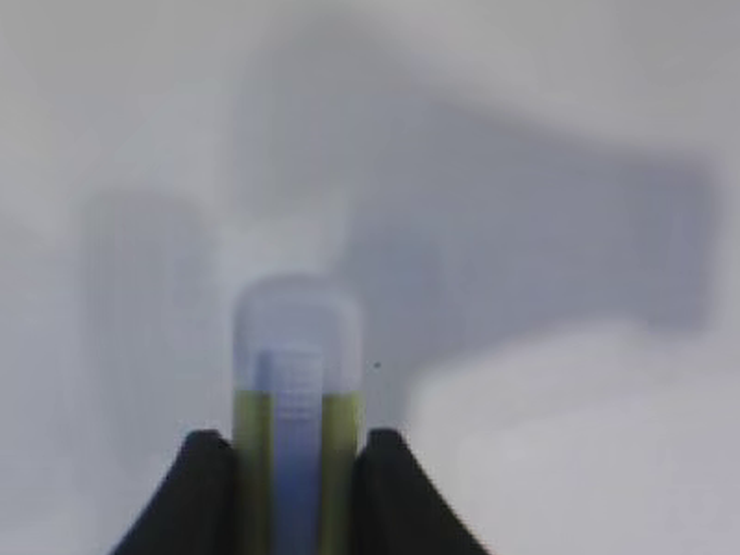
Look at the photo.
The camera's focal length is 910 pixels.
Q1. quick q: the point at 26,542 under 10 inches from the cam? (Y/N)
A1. Y.

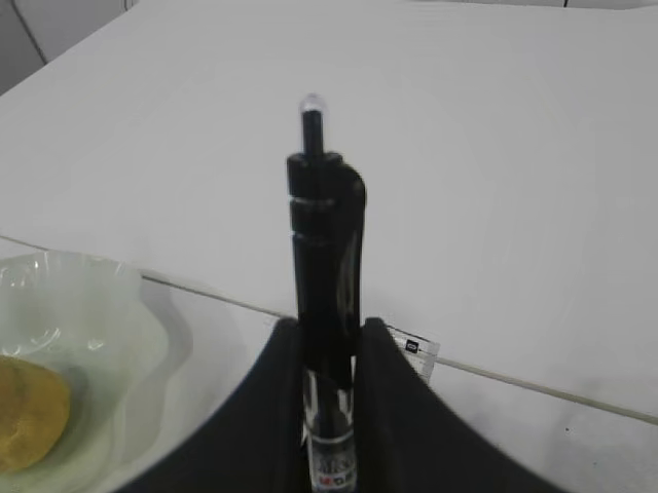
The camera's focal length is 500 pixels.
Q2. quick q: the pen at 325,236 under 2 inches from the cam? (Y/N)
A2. N.

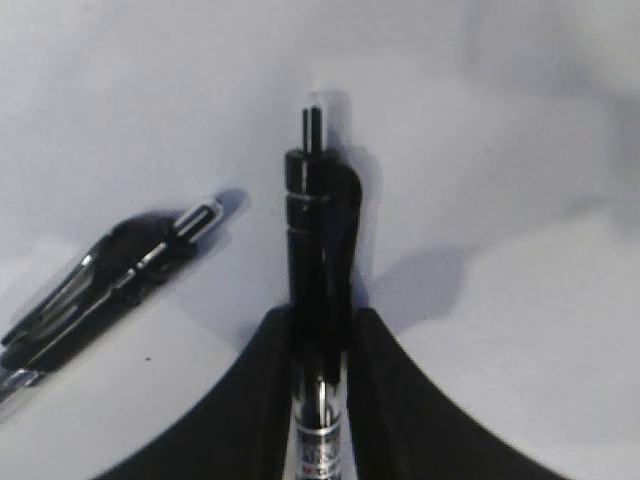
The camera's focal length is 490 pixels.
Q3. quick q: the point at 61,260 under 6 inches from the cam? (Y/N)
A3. Y.

